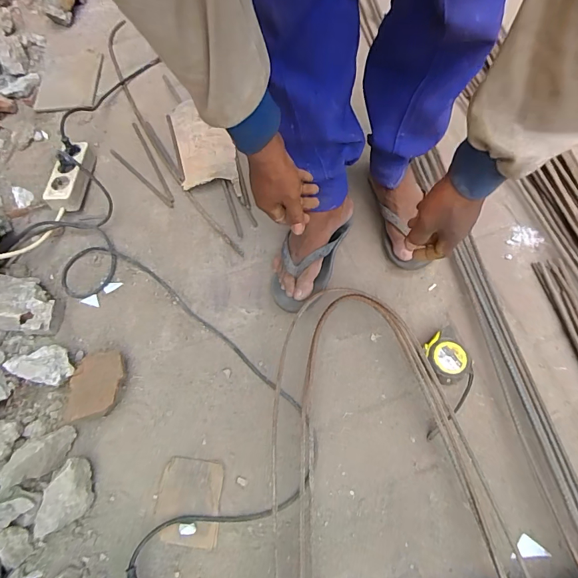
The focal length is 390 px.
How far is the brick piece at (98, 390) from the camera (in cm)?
64.6
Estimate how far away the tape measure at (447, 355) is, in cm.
62.7
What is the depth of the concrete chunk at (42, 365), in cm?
66.9
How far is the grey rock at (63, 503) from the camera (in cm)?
58.0
